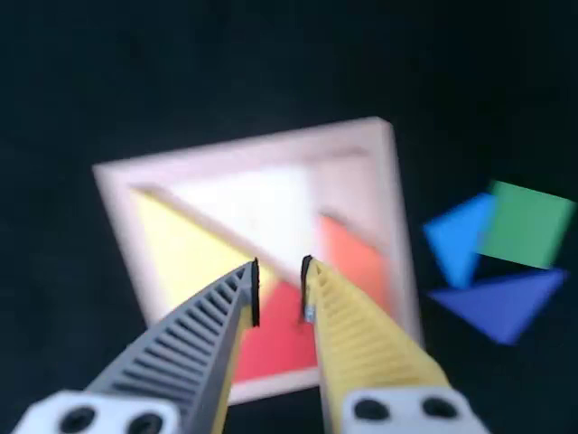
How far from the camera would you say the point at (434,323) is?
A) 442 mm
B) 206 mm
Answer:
B
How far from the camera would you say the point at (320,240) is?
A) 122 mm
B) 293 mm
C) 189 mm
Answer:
C
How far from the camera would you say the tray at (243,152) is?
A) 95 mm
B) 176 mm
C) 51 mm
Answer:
B
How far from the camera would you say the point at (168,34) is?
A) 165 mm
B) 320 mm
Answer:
A
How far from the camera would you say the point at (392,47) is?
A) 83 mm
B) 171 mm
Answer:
B
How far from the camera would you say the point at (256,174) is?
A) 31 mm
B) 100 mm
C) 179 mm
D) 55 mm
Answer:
C
